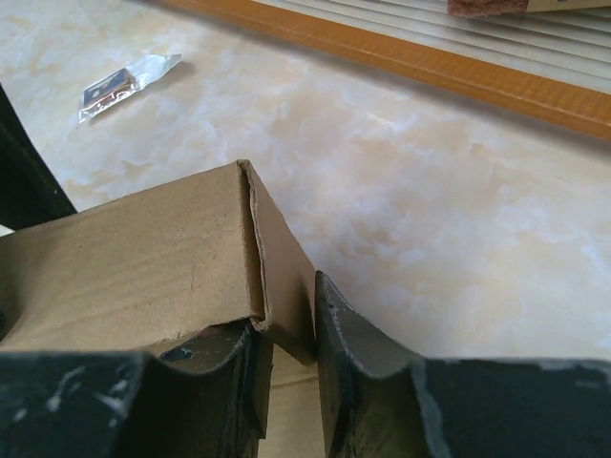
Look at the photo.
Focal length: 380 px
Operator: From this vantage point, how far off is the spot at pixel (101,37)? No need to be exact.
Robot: 35 centimetres.
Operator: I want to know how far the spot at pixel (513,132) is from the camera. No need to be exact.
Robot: 20 centimetres.
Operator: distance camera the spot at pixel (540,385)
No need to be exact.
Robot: 3 centimetres.
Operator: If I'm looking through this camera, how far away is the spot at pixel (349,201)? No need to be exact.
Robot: 20 centimetres.
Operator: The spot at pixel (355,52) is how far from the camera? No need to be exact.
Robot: 23 centimetres.
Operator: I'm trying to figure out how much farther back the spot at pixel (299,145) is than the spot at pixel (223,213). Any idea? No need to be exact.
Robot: 12 centimetres.
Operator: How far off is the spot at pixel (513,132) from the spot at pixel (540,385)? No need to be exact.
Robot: 20 centimetres.
